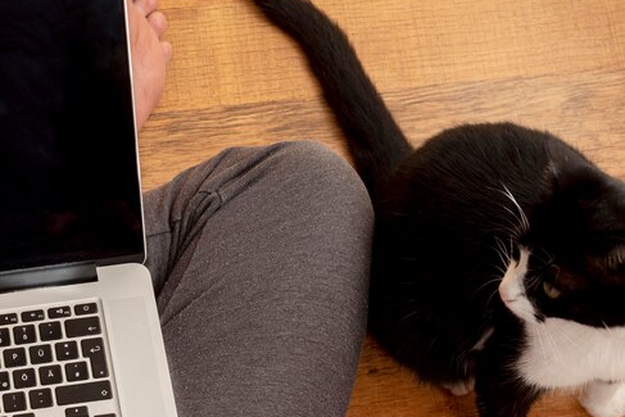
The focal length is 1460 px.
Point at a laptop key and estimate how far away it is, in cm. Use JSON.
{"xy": [82, 393], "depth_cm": 109.8}
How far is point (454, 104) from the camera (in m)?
1.47
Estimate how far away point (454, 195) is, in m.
1.25
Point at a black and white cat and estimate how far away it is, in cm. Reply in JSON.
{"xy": [506, 253], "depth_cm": 123.8}
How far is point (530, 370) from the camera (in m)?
1.25
